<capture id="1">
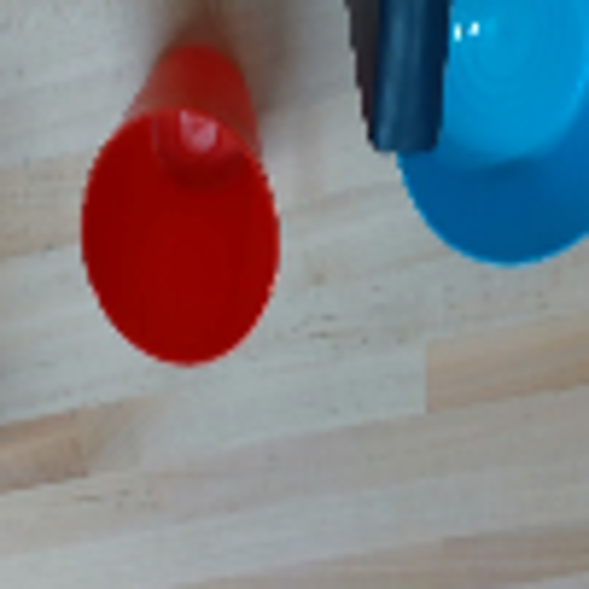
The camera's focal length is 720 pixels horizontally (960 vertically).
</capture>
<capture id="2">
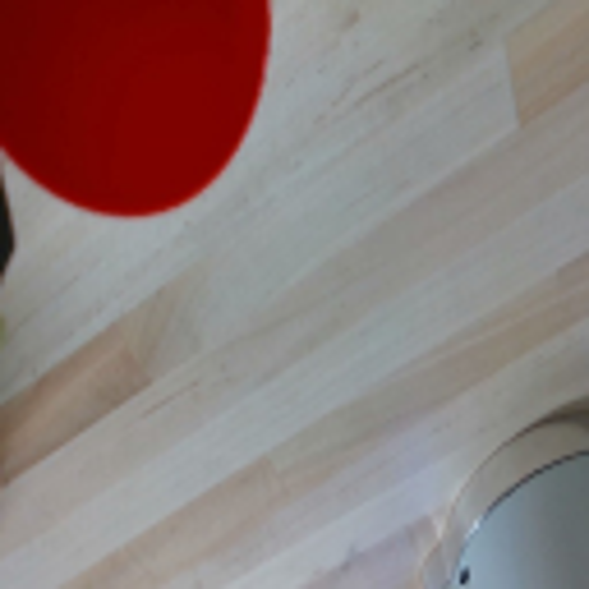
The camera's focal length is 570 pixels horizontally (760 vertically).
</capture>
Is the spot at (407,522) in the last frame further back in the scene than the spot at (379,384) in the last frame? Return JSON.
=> {"estimate": true}
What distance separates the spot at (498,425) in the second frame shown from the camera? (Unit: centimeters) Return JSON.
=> {"estimate_cm": 32.5}
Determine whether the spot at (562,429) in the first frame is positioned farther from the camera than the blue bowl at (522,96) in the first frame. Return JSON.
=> {"estimate": true}
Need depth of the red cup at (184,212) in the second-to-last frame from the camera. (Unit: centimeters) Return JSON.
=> {"estimate_cm": 33.8}
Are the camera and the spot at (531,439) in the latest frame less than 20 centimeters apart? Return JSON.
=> {"estimate": false}
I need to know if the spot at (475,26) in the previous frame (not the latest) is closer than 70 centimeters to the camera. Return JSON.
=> {"estimate": true}
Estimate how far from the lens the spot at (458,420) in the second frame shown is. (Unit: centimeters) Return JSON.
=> {"estimate_cm": 32.3}
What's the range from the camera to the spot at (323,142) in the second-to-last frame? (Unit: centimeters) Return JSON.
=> {"estimate_cm": 35.1}
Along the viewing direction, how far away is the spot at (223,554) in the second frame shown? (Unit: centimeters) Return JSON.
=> {"estimate_cm": 35.3}
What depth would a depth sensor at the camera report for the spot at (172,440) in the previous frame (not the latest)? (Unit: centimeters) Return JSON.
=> {"estimate_cm": 40.8}
